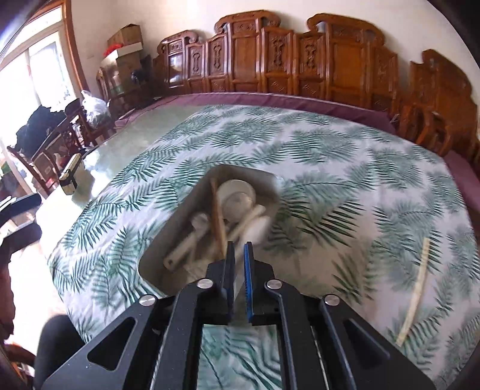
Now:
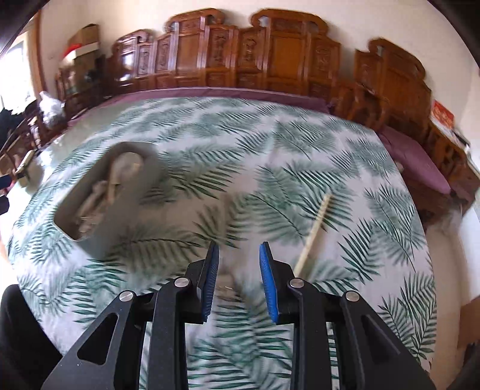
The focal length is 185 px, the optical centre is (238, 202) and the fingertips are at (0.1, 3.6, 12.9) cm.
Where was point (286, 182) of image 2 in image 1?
[399, 225]
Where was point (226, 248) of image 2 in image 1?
[364, 300]
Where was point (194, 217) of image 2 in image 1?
[331, 268]
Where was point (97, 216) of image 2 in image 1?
[203, 263]
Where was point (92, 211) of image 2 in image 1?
[195, 254]
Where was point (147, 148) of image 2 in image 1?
[265, 180]
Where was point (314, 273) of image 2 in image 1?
[420, 315]
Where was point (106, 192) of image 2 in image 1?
[215, 230]
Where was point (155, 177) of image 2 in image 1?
[275, 214]
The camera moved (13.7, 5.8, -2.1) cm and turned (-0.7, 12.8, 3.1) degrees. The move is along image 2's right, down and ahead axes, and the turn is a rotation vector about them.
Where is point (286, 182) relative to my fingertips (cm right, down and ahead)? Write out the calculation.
Same point in image 1: (399, 225)
Lens distortion: too large to triangulate
Estimated depth ≈ 30.2 cm
Right of the camera ≈ 8.0 cm
Down from the camera ≈ -3.4 cm
Offset = (right, down, depth) - fingertips = (8.0, -3.4, 30.2) - (0.1, 3.6, 12.9) = (7.9, -7.0, 17.3) cm
Is that point where the fingertips would close? no
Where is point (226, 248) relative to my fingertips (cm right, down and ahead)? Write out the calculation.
Same point in image 1: (364, 300)
Lens distortion: too large to triangulate
Estimated depth ≈ 22.2 cm
Right of the camera ≈ -1.5 cm
Down from the camera ≈ 5.7 cm
Offset = (right, down, depth) - fingertips = (-1.5, 5.7, 22.2) - (0.1, 3.6, 12.9) = (-1.6, 2.1, 9.3) cm
Is that point where the fingertips would close? no
